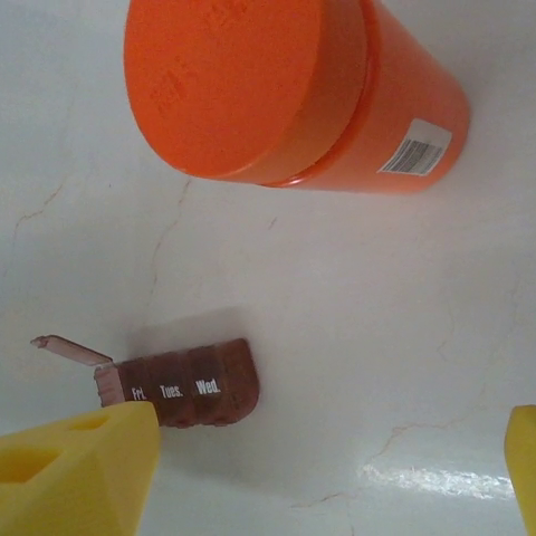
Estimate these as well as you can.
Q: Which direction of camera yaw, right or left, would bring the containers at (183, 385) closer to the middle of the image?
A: left
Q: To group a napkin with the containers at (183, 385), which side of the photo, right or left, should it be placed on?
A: left
